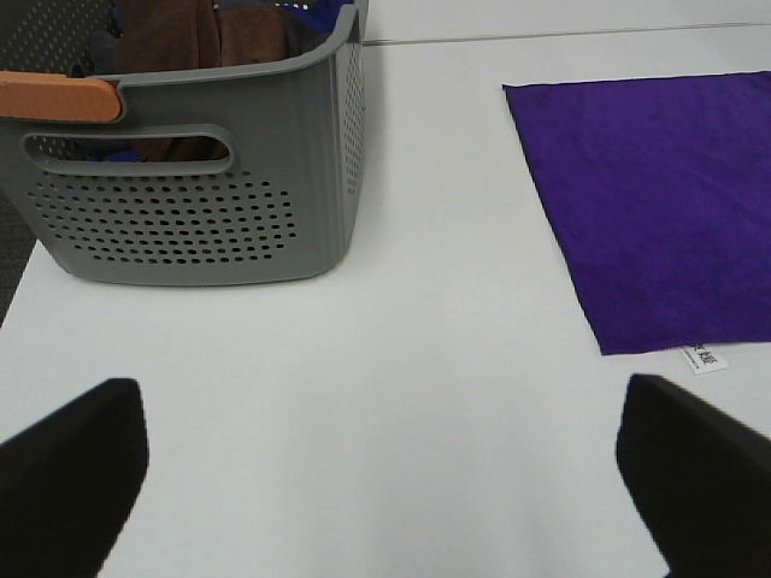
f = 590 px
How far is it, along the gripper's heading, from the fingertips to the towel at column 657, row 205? It's 378 mm.
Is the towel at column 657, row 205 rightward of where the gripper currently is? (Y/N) Y
